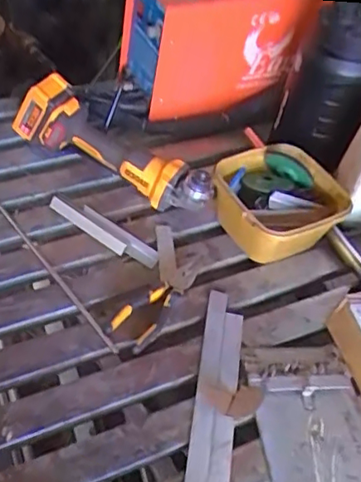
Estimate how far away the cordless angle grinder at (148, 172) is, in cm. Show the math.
Endpoints: (26, 91), (202, 207)
Actual size ≈ 34.4 cm
Size in pixels = √((202 − 26)² + (207 − 91)²) = 211 px
Focal length ≈ 570 px
Depth = focal length × actual size ÷ size in pixels = 570 × 34.4 ÷ 211 = 92.9 cm
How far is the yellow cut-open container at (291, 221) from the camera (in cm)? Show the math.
Endpoints: (232, 155), (313, 246)
Actual size ≈ 18.4 cm
Size in pixels = √((313 − 232)² + (246 − 155)²) = 122 px
Depth = focal length × actual size ÷ size in pixels = 570 × 18.4 ÷ 122 = 86.0 cm
